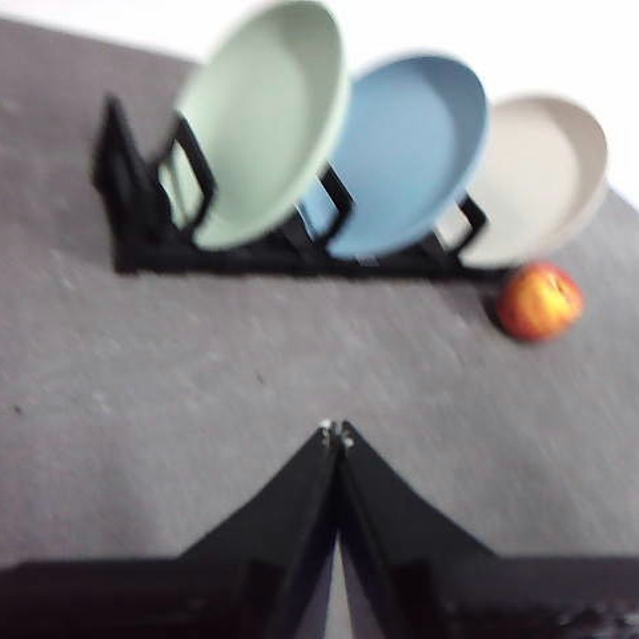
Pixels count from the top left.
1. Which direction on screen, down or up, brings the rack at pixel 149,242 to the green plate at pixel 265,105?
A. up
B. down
A. up
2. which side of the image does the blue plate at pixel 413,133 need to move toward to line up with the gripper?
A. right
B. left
B. left
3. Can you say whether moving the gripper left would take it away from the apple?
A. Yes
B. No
A. Yes
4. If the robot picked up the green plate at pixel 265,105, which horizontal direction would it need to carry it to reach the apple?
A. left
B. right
B. right
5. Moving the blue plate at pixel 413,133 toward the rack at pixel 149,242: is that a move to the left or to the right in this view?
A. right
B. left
B. left
